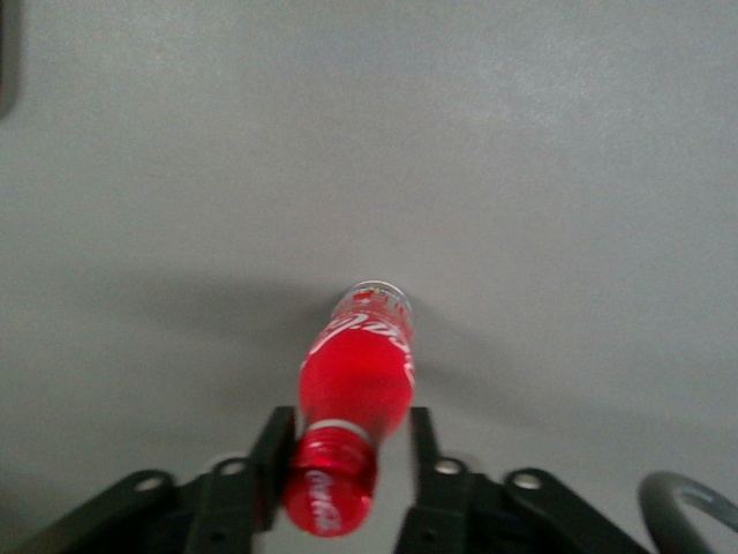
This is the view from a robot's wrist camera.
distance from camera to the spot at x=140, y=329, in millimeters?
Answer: Around 313 mm.
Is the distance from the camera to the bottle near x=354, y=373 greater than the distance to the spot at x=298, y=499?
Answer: Yes
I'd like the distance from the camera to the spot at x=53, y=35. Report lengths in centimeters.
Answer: 27.8 cm or so.
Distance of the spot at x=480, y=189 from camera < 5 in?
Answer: No
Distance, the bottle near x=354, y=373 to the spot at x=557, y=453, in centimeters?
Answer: I'd say 22.1 cm.
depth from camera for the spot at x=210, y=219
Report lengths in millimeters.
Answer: Maybe 295 mm.
